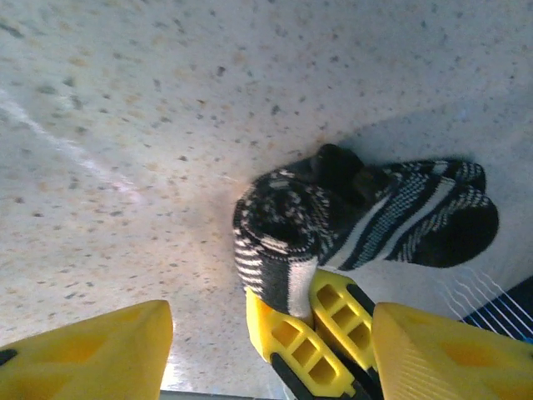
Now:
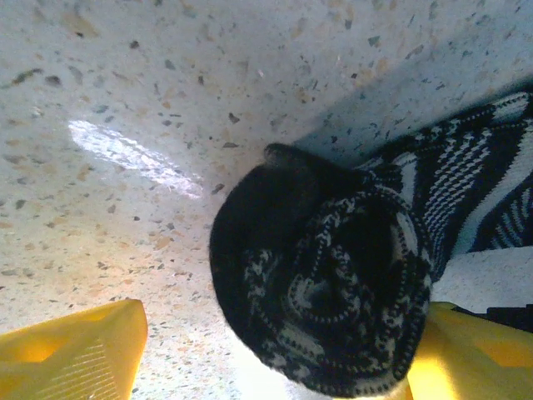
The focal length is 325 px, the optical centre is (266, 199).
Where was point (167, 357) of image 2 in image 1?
[224, 313]
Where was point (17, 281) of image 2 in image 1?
[213, 239]
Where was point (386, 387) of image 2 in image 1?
moved
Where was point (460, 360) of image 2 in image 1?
on the gripper
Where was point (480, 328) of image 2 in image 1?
on the gripper
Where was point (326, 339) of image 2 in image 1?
moved
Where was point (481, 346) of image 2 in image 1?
on the gripper
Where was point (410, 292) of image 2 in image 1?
on the gripper
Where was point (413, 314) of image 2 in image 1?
on the gripper
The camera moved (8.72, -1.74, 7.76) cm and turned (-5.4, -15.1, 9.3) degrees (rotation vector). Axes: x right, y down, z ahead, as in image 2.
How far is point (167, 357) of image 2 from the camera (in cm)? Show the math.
Match in image 1: (224, 313)
Lens distortion: small
Corrected for the turn = (224, 313) rotated by (5.4, 15.1, -9.3) degrees = (326, 279)
Disparity in x = 326 - 167 = 159 px
Pixels from centre = 326 - 266 = 60 px
Depth = (focal length * move right - pixels from centre * move ahead) / disparity = (325 * 8.72 - 60 * 7.76) / 159 = (2834 - 465.6) / 159 = 2368.4 / 159 = 14.9 cm
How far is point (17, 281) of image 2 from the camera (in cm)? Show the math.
Match in image 1: (213, 239)
Lens distortion: small
Corrected for the turn = (213, 239) rotated by (5.4, 15.1, -9.3) degrees = (304, 209)
Disparity in x = 304 - 17 = 287 px
Pixels from centre = 304 - 266 = 38 px
Depth = (focal length * move right - pixels from centre * move ahead) / disparity = (325 * 8.72 - 38 * 7.76) / 287 = (2834 - 294.88) / 287 = 2539.12 / 287 = 8.8 cm
